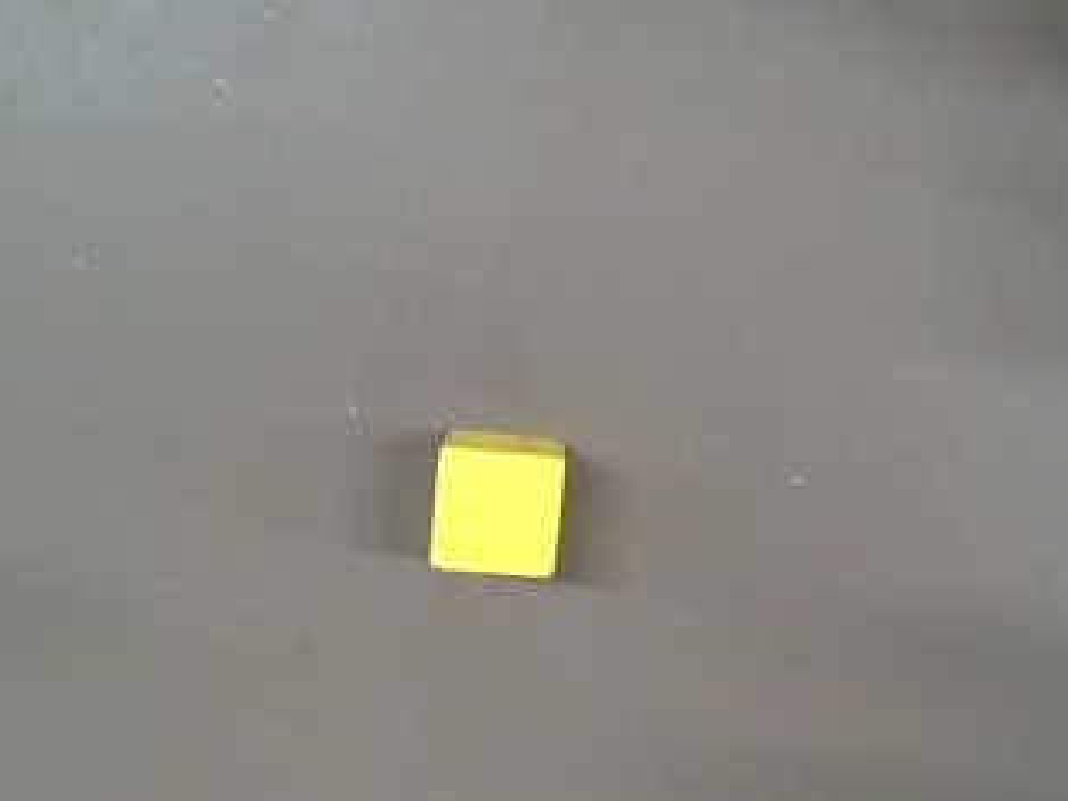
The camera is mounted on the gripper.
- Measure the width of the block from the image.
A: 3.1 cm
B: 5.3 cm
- B
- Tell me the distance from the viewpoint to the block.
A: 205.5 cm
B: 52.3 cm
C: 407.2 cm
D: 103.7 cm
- B
